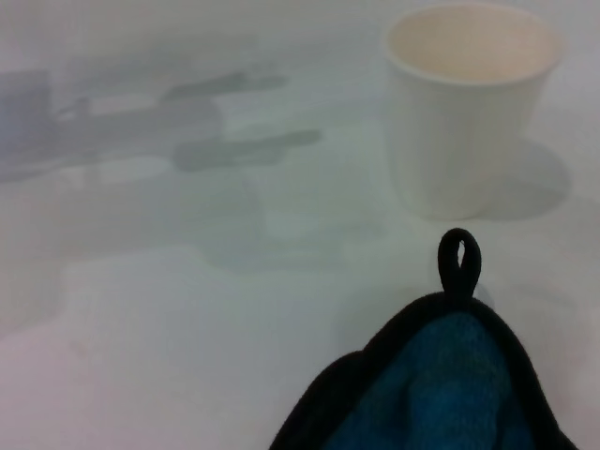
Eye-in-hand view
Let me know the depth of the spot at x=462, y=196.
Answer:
Approx. 26.5 centimeters
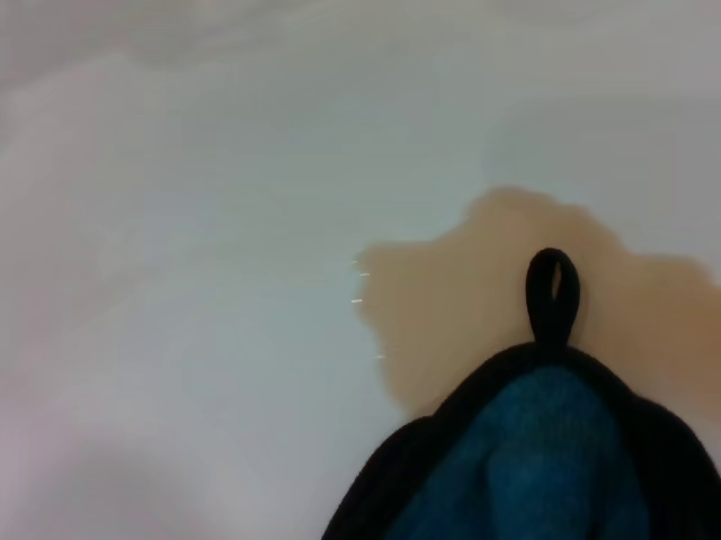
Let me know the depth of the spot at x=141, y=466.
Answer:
Approx. 24.8 centimeters
